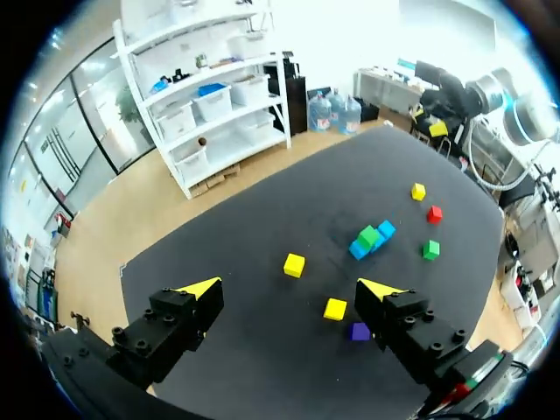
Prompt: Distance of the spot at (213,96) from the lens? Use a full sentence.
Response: The spot at (213,96) appears at a camera distance of 108.4 centimetres.

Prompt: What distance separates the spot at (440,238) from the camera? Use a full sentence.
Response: In this image, the depth of the spot at (440,238) is roughly 34.3 centimetres.

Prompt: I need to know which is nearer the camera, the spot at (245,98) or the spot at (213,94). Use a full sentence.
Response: Between the spot at (245,98) and the spot at (213,94), the one more in the foreground is the spot at (213,94).

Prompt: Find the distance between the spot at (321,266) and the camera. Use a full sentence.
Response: The camera sees the spot at (321,266) at a depth of 34.4 centimetres.

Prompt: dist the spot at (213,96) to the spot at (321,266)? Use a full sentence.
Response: Measured in 3D, the distance from the spot at (213,96) to the spot at (321,266) is 136.7 centimetres.

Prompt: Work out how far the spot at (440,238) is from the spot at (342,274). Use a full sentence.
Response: Going straight from the spot at (440,238) to the spot at (342,274) covers 28.4 centimetres.

